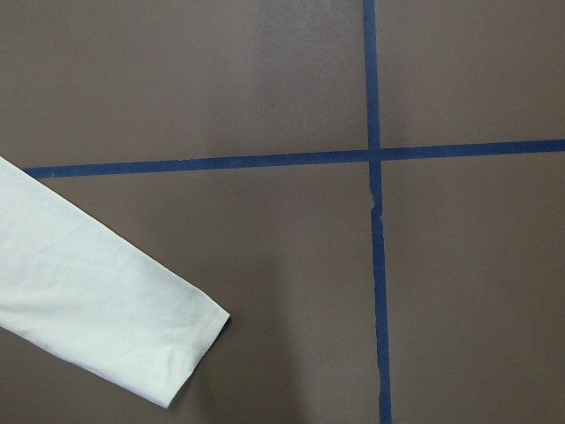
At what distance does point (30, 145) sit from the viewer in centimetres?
37.2

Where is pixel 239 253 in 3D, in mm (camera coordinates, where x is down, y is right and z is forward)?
(38, -38, 356)

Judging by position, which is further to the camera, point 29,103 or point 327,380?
point 29,103

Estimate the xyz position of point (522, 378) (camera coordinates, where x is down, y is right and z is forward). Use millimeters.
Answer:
(139, 197, 336)

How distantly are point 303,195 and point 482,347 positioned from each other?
0.196m

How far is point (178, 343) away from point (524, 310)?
0.293 metres

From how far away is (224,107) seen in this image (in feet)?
1.173

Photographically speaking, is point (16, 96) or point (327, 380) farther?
point (16, 96)

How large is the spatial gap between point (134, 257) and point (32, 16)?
242mm

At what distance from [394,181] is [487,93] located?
0.348 feet

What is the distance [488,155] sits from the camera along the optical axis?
0.339 metres

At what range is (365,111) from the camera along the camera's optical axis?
34.8cm

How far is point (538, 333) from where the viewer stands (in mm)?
335

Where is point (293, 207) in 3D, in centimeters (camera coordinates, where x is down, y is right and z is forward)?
(-0.3, 0.9, 35.2)

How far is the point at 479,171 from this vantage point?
340mm

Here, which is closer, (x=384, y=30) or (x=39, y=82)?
(x=384, y=30)

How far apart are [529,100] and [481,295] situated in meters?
0.166

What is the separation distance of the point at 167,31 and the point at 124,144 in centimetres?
10.7

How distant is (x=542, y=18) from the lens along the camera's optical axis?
1.103ft

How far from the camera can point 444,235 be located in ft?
1.122

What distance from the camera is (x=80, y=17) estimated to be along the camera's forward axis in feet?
1.211
